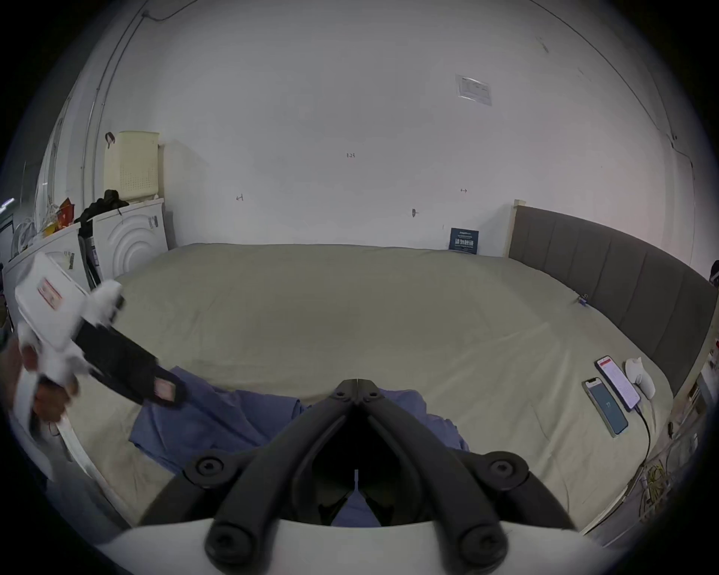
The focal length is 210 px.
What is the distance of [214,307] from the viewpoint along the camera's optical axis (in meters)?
0.434

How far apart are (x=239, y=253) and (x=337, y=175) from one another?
618 millimetres

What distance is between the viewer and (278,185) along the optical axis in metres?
1.001

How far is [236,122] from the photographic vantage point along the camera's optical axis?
0.834 metres

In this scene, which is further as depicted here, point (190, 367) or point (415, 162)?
point (415, 162)

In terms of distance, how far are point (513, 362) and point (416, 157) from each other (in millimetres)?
1011

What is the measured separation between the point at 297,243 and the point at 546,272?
1.249 m

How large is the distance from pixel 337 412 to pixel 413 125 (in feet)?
3.953

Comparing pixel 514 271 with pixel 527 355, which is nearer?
pixel 527 355

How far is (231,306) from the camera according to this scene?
1.457 ft

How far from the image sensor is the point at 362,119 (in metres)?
0.853

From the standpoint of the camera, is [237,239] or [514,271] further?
[237,239]

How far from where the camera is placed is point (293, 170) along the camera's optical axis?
97.0cm

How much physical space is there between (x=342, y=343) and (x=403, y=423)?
30.2 cm

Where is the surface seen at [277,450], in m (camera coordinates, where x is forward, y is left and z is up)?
(0.051, 0.026, -0.052)

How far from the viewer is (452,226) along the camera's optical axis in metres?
1.062

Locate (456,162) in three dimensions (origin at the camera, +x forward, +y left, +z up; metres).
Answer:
(0.918, -0.509, 0.661)

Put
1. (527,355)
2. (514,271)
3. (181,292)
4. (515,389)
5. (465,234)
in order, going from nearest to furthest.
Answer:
(515,389) < (527,355) < (181,292) < (514,271) < (465,234)

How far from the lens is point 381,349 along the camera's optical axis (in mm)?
350

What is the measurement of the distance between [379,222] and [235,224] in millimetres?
842

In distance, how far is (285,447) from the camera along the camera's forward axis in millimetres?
53

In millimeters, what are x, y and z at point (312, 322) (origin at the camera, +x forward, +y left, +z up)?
(415, 95, -68)

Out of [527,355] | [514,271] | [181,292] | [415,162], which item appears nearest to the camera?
[527,355]
